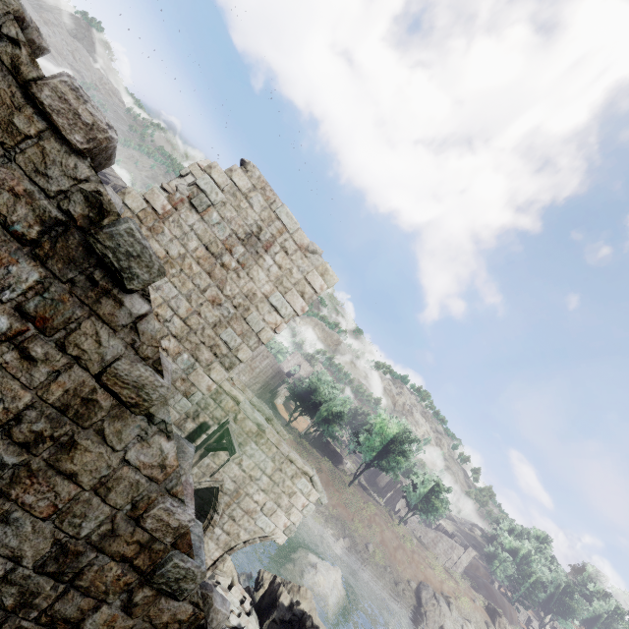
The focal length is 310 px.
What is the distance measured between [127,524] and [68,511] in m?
0.67

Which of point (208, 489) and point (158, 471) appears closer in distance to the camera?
point (158, 471)

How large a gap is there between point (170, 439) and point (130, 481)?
0.64m

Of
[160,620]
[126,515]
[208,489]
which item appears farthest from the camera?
[208,489]

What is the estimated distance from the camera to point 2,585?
3.41 metres

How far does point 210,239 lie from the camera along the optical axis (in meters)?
8.32

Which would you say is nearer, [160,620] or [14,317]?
[14,317]

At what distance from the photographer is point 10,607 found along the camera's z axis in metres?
3.49

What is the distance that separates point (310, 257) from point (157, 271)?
6.11m

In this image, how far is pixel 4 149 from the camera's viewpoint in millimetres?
2840

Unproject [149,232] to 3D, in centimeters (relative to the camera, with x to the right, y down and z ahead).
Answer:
(-411, -205, 786)

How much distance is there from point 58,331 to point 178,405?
562 cm

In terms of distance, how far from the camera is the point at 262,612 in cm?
1156

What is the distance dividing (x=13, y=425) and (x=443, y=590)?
53638 mm

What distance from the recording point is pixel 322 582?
23047mm

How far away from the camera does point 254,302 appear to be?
8.79 metres

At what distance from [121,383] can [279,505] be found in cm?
913

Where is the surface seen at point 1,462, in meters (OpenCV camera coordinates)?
(-3.20, 1.51, 3.21)

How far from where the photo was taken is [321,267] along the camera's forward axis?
368 inches

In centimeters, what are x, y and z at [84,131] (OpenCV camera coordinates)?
(-221, -176, 301)

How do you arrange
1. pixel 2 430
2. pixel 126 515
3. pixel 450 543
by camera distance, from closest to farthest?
pixel 2 430 → pixel 126 515 → pixel 450 543

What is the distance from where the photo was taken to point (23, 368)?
3.15 meters
